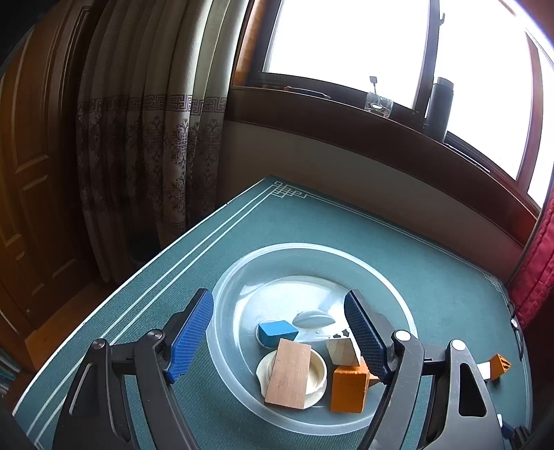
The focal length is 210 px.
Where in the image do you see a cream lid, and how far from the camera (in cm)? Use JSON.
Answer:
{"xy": [320, 372], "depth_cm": 14.7}

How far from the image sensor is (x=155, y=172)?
57.6 centimetres

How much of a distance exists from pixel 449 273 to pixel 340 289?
0.962ft

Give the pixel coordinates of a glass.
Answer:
[379, 104]

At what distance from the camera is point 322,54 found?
45.6 cm

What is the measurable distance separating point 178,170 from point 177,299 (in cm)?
45.3

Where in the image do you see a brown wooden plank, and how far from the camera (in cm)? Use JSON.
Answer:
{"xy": [289, 374], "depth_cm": 13.0}

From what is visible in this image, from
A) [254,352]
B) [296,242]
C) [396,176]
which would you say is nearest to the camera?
[254,352]

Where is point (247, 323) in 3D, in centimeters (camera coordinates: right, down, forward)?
(-3.1, 9.0, 20.2)

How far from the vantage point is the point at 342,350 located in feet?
0.53

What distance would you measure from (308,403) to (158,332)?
0.465 feet

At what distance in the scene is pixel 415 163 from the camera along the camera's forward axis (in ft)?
1.36

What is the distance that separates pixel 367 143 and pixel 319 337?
445 millimetres

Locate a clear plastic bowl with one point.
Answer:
[229, 349]

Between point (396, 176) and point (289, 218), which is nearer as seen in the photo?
point (289, 218)

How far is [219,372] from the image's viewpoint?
0.13 meters

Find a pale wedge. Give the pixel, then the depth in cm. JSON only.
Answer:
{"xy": [340, 351], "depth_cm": 16.1}

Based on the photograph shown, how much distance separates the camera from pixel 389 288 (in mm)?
234

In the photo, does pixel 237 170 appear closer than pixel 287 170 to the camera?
No

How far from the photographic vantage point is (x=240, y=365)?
0.16m

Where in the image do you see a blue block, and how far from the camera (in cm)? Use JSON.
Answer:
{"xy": [277, 330], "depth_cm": 17.8}

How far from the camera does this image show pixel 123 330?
0.15 meters

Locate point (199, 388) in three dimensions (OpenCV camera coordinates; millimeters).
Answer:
(-66, 131, 137)
